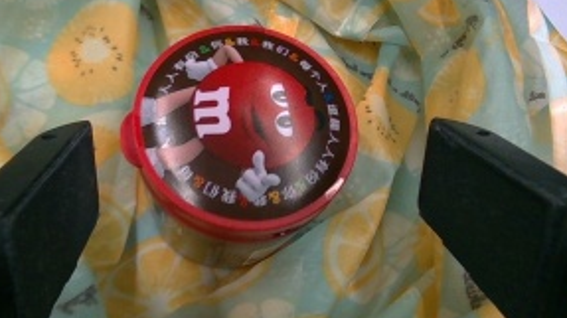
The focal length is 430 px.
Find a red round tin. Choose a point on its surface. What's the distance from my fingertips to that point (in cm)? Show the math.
Where the fingertips would meet: pixel (256, 137), depth ≈ 11.2 cm
Red round tin: pixel (240, 127), depth ≈ 11.8 cm
Ahead = object depth − fingertip depth = 11.8 − 11.2 = 0.6 cm
Right of the fingertips ≈ -0.4 cm
Down from the fingertips ≈ -0.2 cm
Total distance = √(ahead² + right² + down²) = √(0.6² + (-0.4)² + (-0.2)²) = 0.7 cm
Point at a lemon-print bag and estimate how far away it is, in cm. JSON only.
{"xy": [24, 8], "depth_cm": 19.2}
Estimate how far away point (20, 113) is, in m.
0.181
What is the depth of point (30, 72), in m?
0.186
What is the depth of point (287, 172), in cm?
11.5
